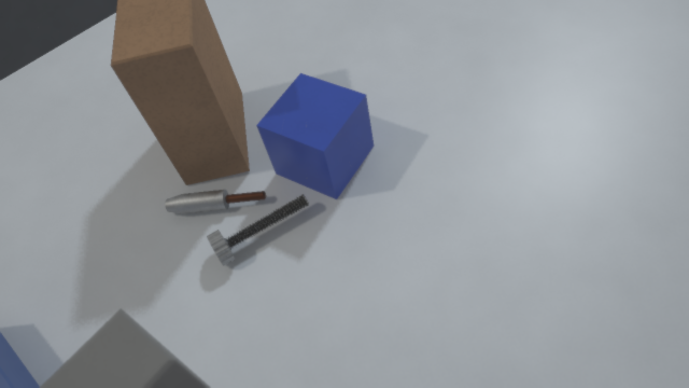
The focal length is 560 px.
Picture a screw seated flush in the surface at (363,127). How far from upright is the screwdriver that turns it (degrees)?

90

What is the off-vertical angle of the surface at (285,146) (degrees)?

0

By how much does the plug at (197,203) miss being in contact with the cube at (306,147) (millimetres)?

13

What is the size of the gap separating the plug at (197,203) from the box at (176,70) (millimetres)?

9

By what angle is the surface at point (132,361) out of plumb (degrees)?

90

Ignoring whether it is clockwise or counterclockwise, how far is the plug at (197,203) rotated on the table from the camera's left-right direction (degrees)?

2

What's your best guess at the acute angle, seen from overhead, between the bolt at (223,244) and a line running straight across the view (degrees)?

31

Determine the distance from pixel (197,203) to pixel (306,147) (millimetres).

59

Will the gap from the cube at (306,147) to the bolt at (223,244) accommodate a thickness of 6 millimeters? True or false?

True.

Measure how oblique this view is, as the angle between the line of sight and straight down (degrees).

36

